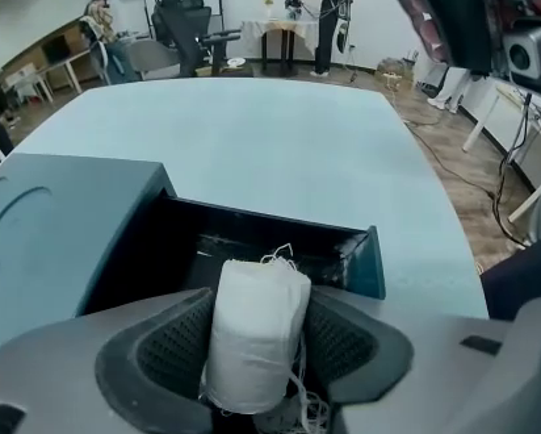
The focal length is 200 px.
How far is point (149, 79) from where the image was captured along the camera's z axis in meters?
1.282

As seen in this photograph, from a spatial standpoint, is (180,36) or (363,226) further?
(180,36)

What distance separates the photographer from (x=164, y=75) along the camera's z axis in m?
1.264

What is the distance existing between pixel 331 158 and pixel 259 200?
0.104 m

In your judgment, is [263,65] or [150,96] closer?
[150,96]

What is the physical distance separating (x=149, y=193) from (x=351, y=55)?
3.607 meters

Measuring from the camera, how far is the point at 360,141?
0.799ft

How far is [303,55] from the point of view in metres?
2.450

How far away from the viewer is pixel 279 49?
7.717 feet

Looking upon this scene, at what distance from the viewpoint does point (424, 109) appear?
1.966 m

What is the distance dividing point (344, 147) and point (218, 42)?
4.145 feet

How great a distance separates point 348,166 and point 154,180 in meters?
0.197

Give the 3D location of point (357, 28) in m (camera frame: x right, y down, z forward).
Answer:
(1.346, -2.682, 2.022)

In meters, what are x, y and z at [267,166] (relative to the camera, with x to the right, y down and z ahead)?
(-0.003, -0.055, 0.212)

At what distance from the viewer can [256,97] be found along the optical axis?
30.6cm

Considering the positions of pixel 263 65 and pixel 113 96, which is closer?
pixel 113 96

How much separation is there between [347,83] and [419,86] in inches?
57.76

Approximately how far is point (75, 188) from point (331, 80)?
9.614ft

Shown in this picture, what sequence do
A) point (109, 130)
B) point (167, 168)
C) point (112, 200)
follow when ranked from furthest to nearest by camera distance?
point (109, 130) → point (167, 168) → point (112, 200)

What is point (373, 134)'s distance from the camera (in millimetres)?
254

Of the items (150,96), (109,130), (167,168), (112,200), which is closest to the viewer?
(112,200)

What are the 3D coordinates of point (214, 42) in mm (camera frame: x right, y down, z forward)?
(-333, -1066, 916)

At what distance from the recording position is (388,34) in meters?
2.018
